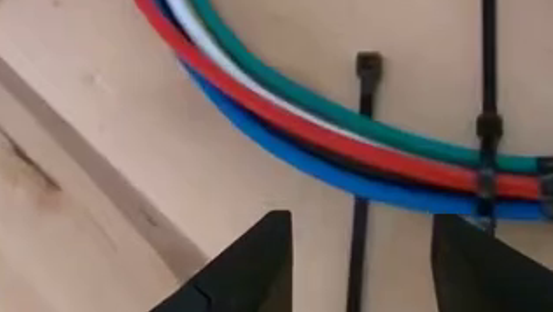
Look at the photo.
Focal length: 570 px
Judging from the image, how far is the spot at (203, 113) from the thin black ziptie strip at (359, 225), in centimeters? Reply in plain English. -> Measured point to point, the spot at (203, 113) and the thin black ziptie strip at (359, 225) are 5.6 cm apart.
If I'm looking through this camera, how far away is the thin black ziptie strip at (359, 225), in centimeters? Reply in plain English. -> The distance from the camera to the thin black ziptie strip at (359, 225) is 14.4 cm.
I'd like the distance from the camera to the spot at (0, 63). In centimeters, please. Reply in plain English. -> The estimated depth of the spot at (0, 63) from the camera is 19.6 cm.
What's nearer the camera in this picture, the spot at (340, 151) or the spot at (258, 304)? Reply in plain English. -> Of the spot at (340, 151) and the spot at (258, 304), the shallower in depth is the spot at (258, 304).
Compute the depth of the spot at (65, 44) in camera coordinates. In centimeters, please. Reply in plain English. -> From where the picture was taken, the spot at (65, 44) is about 18.7 cm away.
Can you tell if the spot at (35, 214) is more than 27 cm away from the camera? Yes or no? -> no
